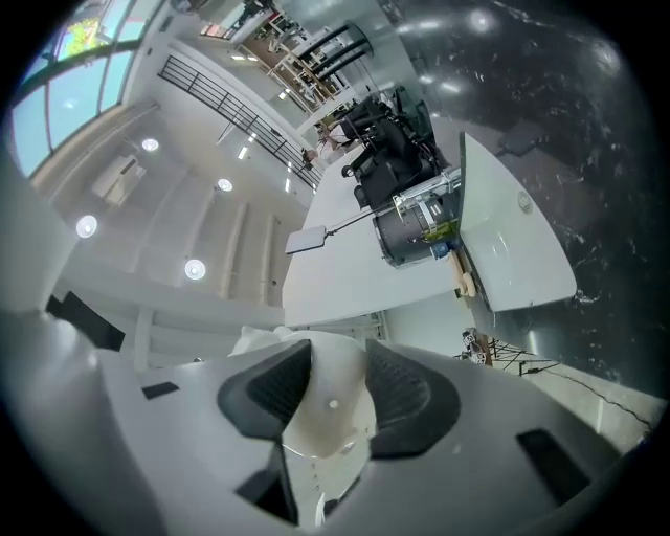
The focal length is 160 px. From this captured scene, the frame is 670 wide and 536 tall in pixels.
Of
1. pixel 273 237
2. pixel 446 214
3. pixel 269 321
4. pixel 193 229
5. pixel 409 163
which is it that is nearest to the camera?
pixel 446 214

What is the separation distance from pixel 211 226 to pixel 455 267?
249.89 inches

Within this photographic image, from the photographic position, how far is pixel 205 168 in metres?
4.29

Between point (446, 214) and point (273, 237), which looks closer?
point (446, 214)

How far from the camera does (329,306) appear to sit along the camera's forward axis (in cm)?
156.8

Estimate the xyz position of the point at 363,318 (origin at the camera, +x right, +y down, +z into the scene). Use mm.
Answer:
(696, 1379, 3793)

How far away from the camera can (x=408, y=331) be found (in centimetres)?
433.0

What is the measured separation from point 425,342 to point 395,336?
939 millimetres

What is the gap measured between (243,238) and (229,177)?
8.248 feet

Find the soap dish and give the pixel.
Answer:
(327,417)

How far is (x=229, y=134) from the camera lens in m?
4.46

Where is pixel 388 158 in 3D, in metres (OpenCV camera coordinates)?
(0.585, -1.161, 1.512)

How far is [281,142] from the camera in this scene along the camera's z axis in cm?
471.1

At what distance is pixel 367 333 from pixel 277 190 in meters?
6.91

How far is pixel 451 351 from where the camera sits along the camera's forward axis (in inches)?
133.24

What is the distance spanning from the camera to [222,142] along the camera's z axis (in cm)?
437.6

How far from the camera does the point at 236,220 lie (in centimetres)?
542.5

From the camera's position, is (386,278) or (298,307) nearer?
(386,278)
